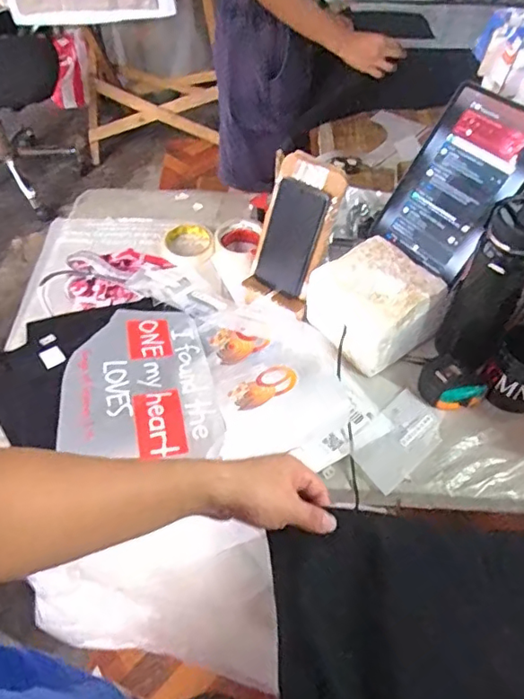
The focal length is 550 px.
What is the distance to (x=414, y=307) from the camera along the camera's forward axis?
77.1 cm

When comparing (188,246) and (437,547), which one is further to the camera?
(188,246)

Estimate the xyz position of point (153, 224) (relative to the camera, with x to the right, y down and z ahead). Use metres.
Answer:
(-0.210, -0.243, 1.051)

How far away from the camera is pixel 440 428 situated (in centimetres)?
78.6

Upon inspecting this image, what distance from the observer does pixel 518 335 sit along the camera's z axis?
2.519ft

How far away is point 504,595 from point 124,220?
2.852ft

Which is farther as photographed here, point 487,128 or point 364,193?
point 364,193

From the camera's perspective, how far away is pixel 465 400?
0.806 meters

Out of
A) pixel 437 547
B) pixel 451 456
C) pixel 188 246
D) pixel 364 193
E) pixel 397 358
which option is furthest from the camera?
pixel 364 193

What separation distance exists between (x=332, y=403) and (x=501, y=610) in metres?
0.302

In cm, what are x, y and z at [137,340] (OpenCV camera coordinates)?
(-19.2, -1.5, 84.6)

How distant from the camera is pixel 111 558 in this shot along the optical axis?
0.824m

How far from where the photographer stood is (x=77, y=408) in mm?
756

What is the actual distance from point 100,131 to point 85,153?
0.484 ft

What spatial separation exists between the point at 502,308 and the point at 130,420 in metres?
0.523

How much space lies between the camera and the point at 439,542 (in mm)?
537

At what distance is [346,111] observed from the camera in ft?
4.687

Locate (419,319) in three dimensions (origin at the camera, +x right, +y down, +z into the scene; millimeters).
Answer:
(224, -44, 801)

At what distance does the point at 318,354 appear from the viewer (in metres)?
0.826

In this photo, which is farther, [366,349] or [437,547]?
[366,349]

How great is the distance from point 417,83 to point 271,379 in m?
1.004

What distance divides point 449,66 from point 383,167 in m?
0.355

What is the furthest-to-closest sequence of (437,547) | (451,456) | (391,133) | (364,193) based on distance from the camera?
1. (391,133)
2. (364,193)
3. (451,456)
4. (437,547)
